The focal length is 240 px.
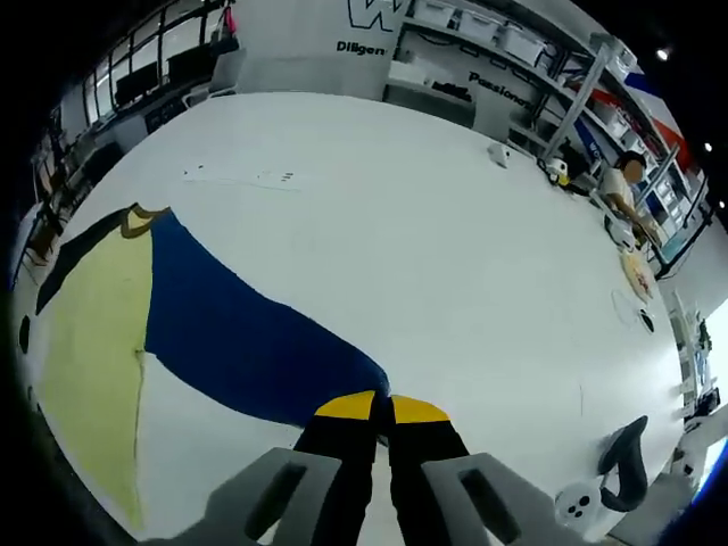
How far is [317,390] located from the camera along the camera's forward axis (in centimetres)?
16.9

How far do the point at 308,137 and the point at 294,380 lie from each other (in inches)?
18.46

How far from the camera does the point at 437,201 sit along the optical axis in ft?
1.21

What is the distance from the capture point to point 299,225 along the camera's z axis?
28.4cm

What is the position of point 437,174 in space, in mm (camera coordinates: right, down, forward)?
(115, -214, 421)

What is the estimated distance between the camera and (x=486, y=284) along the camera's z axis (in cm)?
29.2

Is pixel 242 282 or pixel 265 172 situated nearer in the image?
pixel 242 282

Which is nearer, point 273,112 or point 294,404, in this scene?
point 294,404

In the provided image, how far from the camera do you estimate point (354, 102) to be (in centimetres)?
61.0

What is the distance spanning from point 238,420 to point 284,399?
53 millimetres

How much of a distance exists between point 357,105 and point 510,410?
0.83 metres

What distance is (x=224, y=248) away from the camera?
245 millimetres

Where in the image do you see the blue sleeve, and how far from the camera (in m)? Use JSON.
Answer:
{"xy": [245, 341], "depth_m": 0.187}

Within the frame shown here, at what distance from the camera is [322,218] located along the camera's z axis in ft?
0.97

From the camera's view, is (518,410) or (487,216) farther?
(487,216)

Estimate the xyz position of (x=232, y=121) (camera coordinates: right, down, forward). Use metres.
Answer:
(-0.396, -0.445, 0.445)

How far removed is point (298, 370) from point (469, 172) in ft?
1.66

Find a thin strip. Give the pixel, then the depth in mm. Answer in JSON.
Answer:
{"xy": [245, 176], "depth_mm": 321}

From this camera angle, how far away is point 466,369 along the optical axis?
0.23m
